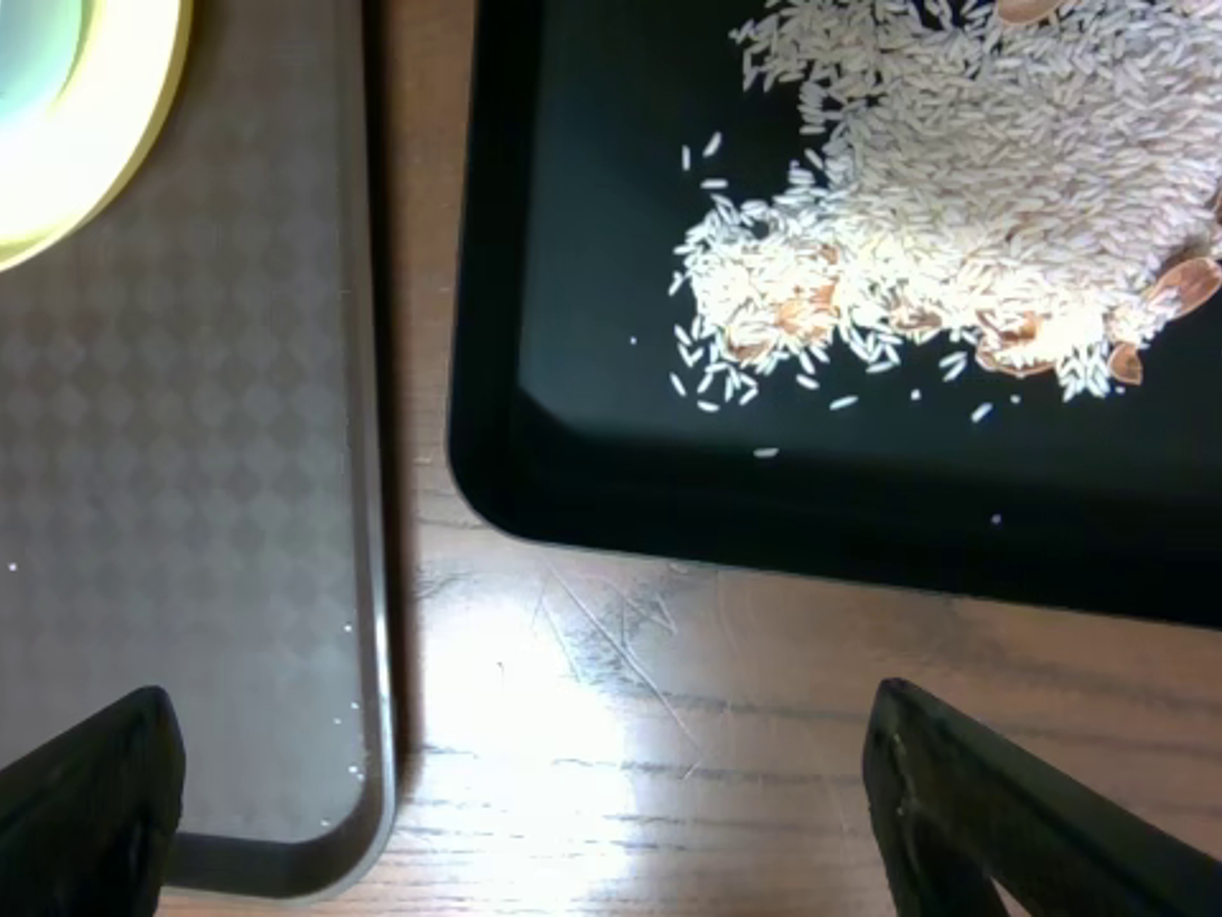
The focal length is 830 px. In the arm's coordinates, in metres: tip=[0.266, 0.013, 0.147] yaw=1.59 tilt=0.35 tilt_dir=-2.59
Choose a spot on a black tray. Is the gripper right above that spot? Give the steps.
Black tray: at (1134, 505)
Spot straight below the gripper: (599, 518)
Gap right in the image: about 0.143 m
Gap up in the image: about 0.006 m
Image right, in the arm's axes = (cos(yaw), sin(yaw)) = (cos(1.59), sin(1.59)) = (-0.019, 1.000)
Image up, in the arm's axes = (-sin(yaw), cos(yaw)) = (-1.000, -0.019)
Move = gap right * image right + gap up * image up = 0.143 * (-0.019, 1.000) + 0.006 * (-1.000, -0.019) = (-0.009, 0.143) m
New position = tip + move = (0.266, 0.013) + (-0.009, 0.143) = (0.257, 0.156) m
Distance to move = sqrt((-0.009)^2 + 0.143^2) = 0.143 m
Lined up (within 0.02 m)? 0.143 >= 0.02, so no
